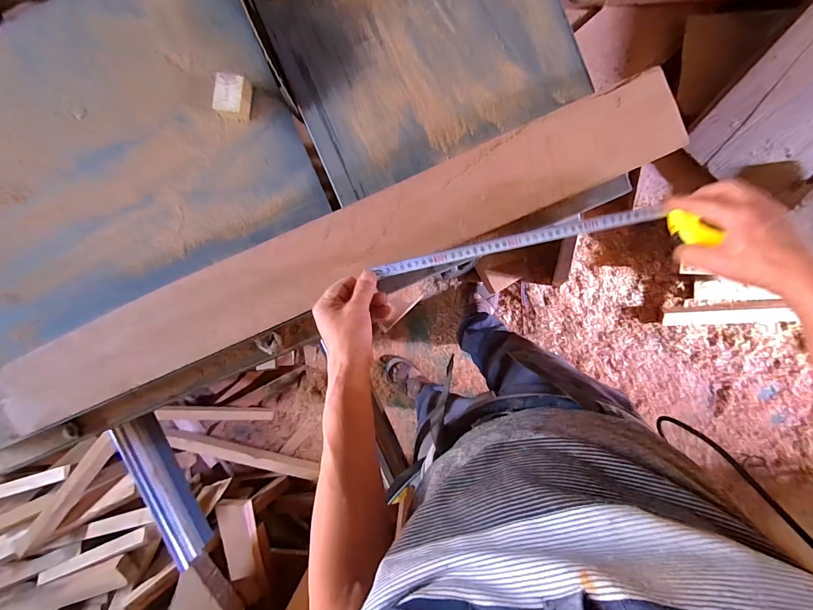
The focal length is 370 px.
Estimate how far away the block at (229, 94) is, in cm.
54.2
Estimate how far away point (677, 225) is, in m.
0.446
